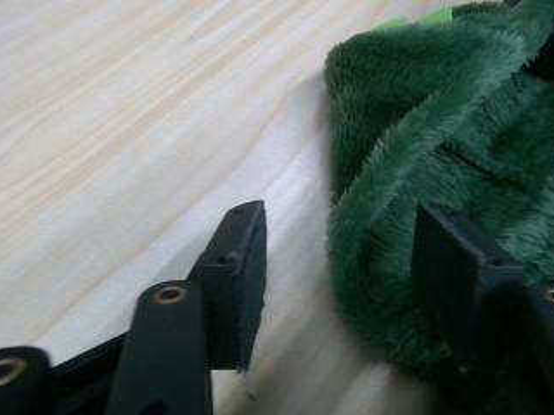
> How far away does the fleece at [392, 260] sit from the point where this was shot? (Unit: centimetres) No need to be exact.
Relative to the camera, the fleece at [392, 260] sits at a depth of 10 cm.
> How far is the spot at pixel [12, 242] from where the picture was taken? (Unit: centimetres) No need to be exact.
The range from the camera to the spot at pixel [12, 242] is 12 cm.
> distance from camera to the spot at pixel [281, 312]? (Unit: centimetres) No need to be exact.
Measured from the camera, the spot at pixel [281, 312] is 11 cm away.
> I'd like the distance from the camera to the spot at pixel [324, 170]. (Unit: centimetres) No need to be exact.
In this image, the depth of the spot at pixel [324, 170] is roughly 14 cm.
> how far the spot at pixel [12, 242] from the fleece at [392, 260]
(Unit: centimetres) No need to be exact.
The vector from the spot at pixel [12, 242] to the fleece at [392, 260] has a length of 11 cm.
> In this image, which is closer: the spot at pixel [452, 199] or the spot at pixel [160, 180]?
Between the spot at pixel [160, 180] and the spot at pixel [452, 199], the nearer to the camera turns out to be the spot at pixel [452, 199].
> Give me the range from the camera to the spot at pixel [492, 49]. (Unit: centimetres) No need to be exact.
The z-distance from the camera to the spot at pixel [492, 49] is 10 cm.
